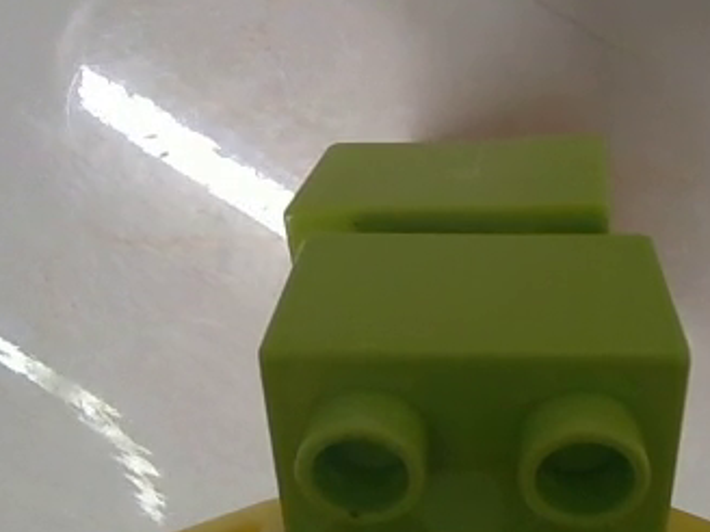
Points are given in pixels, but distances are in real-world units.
distance from point 213,282 to point 587,280?

~101 mm

I need the actual distance from point 369,277 to point 66,336, not the on-screen one.

~117 mm

Say the depth of point 369,210.

~88 mm

Point 587,280 is less than 30 mm from camera, true? Return a boolean.

False

what's the real distance point 589,416 to point 369,210

~34 mm

